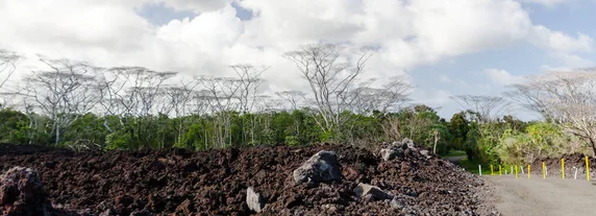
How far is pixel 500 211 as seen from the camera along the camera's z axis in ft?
30.3

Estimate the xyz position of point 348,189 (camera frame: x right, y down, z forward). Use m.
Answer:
(0.75, 1.21, 7.63)

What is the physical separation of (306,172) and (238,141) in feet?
83.2

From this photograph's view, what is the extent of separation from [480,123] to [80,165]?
1559 inches

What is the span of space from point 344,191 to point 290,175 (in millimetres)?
974

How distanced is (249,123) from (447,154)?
54.5 feet

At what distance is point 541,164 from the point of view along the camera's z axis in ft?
69.9

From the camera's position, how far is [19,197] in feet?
14.2

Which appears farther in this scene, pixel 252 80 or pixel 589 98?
pixel 252 80

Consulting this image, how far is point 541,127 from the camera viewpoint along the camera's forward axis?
24005 mm

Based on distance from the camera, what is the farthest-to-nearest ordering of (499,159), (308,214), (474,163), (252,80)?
(252,80) > (474,163) > (499,159) > (308,214)

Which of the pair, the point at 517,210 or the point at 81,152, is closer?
the point at 517,210

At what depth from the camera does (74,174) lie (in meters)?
8.10

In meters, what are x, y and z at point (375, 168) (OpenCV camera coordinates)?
(1.58, 1.23, 10.52)

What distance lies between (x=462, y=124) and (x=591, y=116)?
19.9 m

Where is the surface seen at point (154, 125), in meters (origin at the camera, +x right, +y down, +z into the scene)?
(-10.09, 1.25, 36.15)

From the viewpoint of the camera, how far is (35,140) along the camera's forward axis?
2872 cm

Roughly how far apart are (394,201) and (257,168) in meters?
2.33

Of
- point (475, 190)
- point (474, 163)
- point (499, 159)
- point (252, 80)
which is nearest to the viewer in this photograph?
point (475, 190)

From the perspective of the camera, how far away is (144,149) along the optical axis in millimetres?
10124

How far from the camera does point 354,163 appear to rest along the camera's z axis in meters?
10.2

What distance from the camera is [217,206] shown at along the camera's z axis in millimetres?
6433

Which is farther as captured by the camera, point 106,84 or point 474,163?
point 106,84
